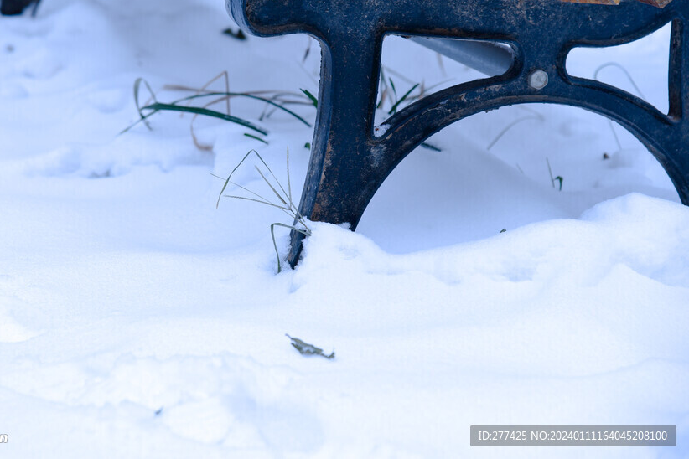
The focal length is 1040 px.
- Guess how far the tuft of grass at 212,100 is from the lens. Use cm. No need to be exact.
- It's 142 centimeters away.
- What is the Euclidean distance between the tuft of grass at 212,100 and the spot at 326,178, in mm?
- Roughly 455 millimeters in a straight line.
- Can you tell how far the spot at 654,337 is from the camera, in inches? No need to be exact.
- The camera is 36 inches from the spot at 654,337.
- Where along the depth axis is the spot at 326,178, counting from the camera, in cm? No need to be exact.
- I'd say 100 centimeters.
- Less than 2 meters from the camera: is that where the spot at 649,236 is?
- Yes
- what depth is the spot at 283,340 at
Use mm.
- Approximately 906 millimeters.
